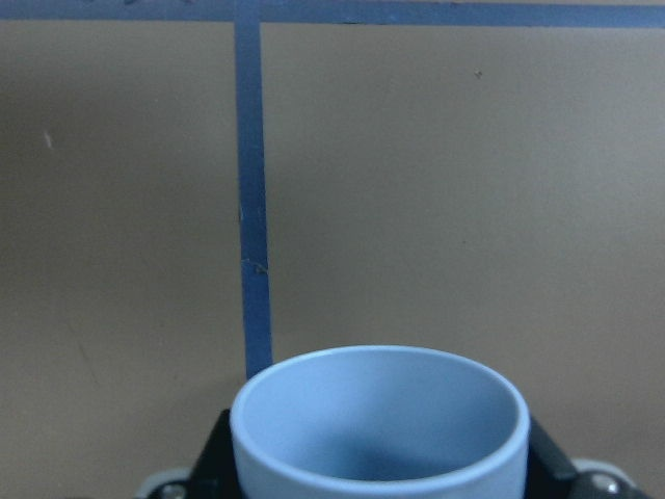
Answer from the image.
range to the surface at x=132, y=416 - 17.4 cm.
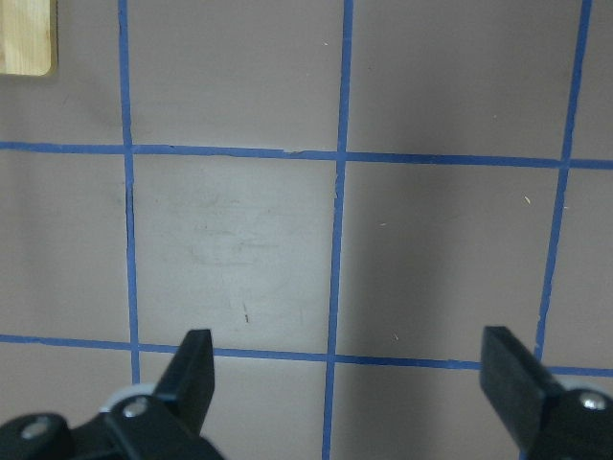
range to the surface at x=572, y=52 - 45.4 cm.
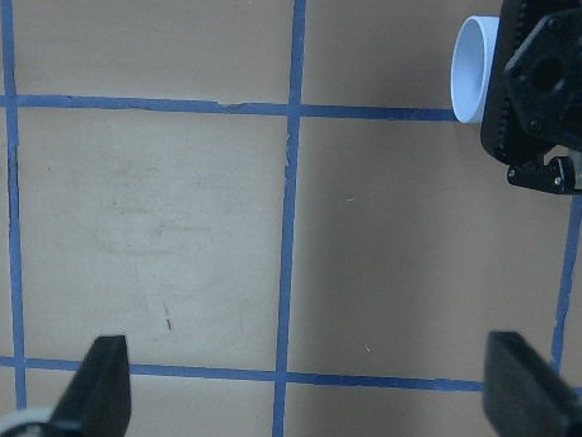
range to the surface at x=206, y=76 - 48.1 cm.
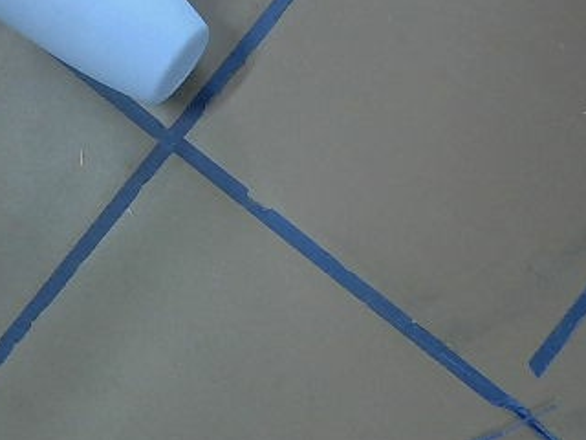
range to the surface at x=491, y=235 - 48.0 cm.
